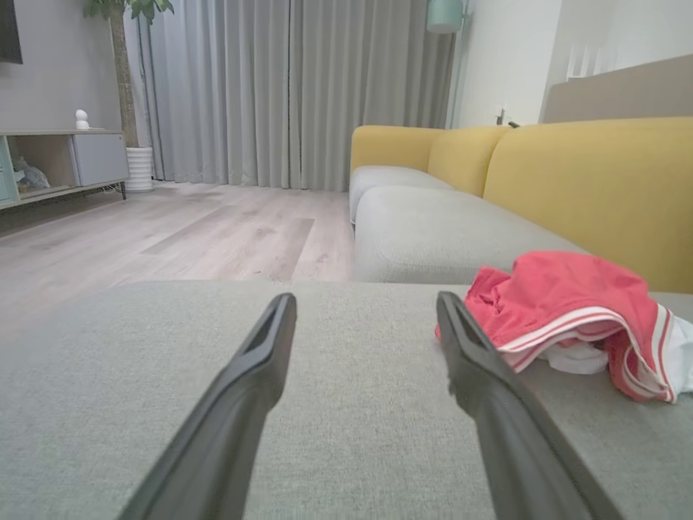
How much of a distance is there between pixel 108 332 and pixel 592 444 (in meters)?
0.431

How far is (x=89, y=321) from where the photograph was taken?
14.85 inches

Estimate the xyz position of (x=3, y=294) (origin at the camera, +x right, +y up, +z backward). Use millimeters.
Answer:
(-1190, -118, -1227)

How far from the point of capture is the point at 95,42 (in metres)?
2.784

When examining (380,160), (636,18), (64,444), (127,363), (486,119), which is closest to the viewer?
(64,444)

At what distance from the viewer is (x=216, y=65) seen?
343.5 centimetres

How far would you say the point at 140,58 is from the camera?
3400 millimetres

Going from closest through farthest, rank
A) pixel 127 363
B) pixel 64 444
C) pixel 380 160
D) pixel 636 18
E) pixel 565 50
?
1. pixel 64 444
2. pixel 127 363
3. pixel 636 18
4. pixel 565 50
5. pixel 380 160

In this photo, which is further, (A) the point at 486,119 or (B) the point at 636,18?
(A) the point at 486,119

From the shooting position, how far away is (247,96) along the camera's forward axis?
3518 millimetres

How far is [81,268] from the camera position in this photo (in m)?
1.474

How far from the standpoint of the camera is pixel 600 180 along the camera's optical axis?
897mm

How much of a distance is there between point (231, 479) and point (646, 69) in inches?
64.99

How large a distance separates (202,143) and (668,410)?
400.4cm

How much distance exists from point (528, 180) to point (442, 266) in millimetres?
781

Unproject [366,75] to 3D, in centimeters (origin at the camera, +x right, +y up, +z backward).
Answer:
(19.6, 178.5, -346.7)

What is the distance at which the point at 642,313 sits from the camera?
12.20 inches

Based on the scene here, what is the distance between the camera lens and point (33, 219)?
2111mm

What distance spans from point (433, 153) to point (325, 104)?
142.2 cm

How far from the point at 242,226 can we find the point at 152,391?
2042mm

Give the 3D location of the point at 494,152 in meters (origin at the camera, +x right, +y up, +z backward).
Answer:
(0.697, 0.506, -1.647)
